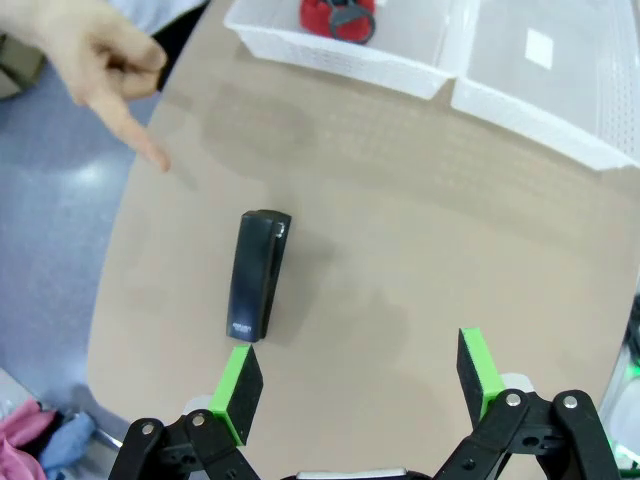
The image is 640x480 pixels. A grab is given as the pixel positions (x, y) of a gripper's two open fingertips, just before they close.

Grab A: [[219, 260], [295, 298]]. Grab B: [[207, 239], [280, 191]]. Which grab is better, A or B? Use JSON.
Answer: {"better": "A", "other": "slips"}

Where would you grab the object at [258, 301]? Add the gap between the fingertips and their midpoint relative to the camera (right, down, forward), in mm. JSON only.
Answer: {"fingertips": [[229, 272], [283, 286]], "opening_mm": 51, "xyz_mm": [-58, 30, 316]}

